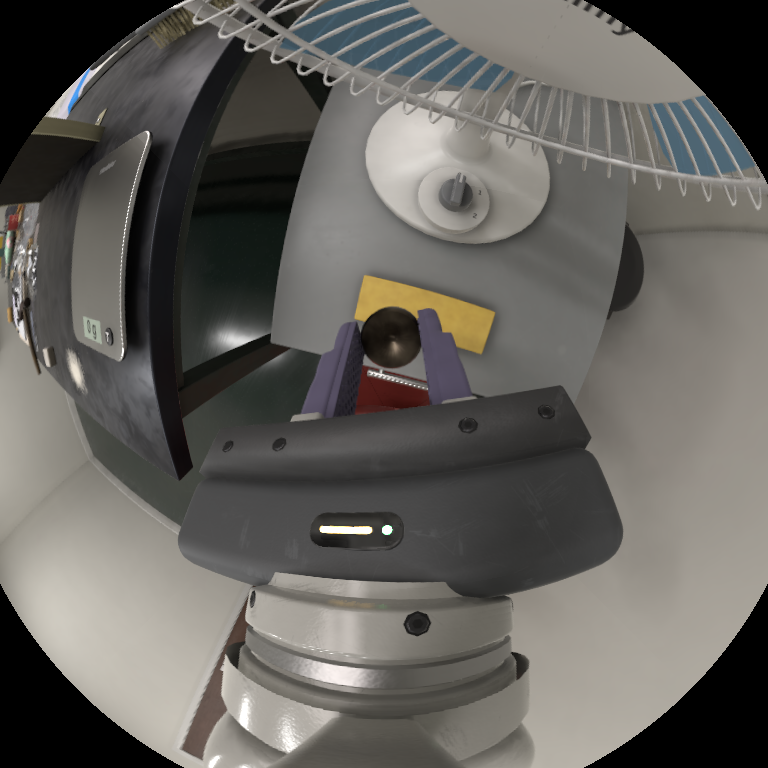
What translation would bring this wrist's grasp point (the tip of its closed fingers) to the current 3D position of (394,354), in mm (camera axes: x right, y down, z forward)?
(2, 15, -1)

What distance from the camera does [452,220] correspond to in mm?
207

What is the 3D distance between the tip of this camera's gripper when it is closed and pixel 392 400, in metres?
0.654

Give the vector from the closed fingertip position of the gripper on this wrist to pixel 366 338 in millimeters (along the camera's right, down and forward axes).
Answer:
(-14, 6, -3)

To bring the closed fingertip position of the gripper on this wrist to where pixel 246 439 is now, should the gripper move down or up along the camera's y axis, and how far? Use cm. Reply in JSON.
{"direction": "down", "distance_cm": 4.9}

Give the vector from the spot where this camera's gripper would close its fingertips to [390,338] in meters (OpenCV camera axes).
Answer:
(0.000, 0.006, -0.003)

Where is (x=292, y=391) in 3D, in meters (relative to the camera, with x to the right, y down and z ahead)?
(-0.374, 0.031, 1.022)

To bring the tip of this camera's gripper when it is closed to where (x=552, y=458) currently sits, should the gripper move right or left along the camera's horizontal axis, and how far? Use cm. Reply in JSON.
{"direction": "right", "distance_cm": 3.3}

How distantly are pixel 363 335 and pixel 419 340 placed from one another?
0.032 meters

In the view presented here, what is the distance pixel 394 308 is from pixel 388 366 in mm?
34

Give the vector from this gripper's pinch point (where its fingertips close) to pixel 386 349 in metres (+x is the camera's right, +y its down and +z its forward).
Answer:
(-0.002, 0.012, -0.001)

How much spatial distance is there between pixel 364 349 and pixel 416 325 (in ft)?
0.108

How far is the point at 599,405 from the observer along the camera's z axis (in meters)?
0.648

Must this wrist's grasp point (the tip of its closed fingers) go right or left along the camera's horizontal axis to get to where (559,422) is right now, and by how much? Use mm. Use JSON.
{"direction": "right", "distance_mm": 39}

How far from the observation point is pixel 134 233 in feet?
0.414

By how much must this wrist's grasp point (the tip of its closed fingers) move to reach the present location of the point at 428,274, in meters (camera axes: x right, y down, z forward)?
(0.045, -0.087, 0.113)

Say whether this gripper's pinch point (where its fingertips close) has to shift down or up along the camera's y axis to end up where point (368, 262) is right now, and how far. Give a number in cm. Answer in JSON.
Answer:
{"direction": "up", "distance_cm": 10.2}

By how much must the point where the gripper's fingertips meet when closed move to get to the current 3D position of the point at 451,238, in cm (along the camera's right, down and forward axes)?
(6.6, -11.8, 8.4)

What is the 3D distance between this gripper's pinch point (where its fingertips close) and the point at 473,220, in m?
0.158

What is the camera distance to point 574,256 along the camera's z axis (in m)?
0.227
